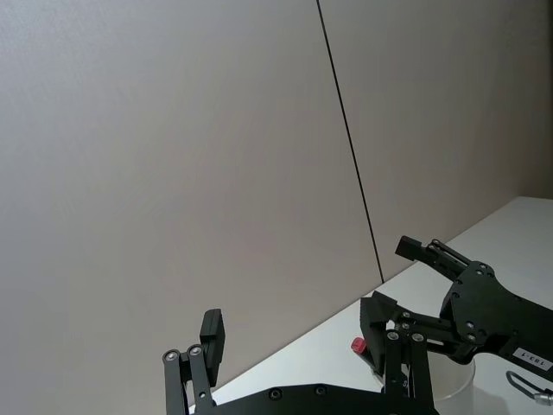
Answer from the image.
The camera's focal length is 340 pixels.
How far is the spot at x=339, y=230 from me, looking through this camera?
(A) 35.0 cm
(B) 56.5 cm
(B) 56.5 cm
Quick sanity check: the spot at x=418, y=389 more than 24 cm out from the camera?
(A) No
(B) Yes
(A) No
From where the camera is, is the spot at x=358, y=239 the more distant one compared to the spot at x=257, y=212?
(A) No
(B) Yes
(B) Yes
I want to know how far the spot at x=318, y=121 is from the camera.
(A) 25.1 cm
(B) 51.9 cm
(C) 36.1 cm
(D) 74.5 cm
(B) 51.9 cm
